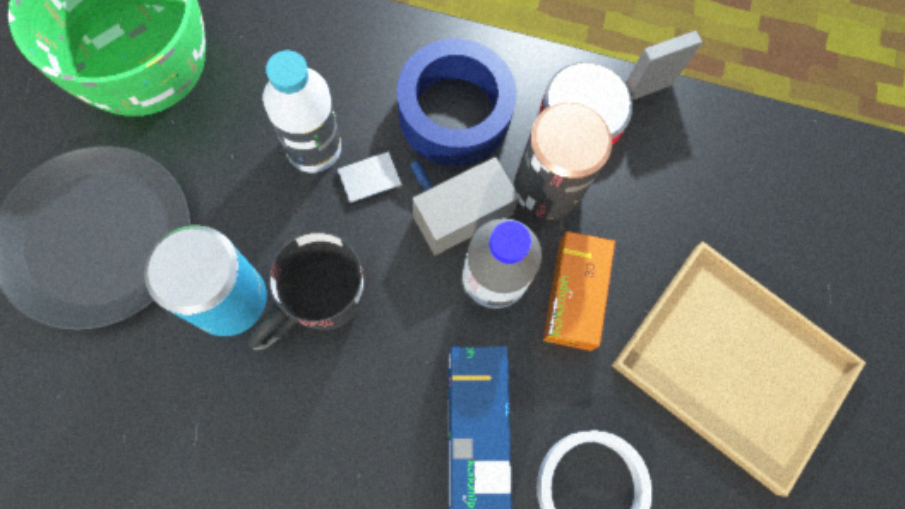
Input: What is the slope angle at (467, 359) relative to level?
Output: Approximately 0°
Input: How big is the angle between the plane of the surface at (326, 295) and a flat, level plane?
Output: Approximately 0°
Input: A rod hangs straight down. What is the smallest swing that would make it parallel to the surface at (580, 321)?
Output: Approximately 90°
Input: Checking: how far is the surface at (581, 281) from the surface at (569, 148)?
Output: Approximately 13 cm
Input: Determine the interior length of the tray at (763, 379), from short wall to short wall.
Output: Approximately 17 cm
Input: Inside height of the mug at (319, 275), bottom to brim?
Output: Approximately 7 cm
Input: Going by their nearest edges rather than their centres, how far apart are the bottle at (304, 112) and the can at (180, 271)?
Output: Approximately 10 cm
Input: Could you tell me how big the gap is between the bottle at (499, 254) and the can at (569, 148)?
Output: Approximately 4 cm
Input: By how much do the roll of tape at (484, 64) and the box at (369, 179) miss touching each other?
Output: Approximately 2 cm
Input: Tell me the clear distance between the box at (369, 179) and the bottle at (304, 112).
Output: Approximately 1 cm
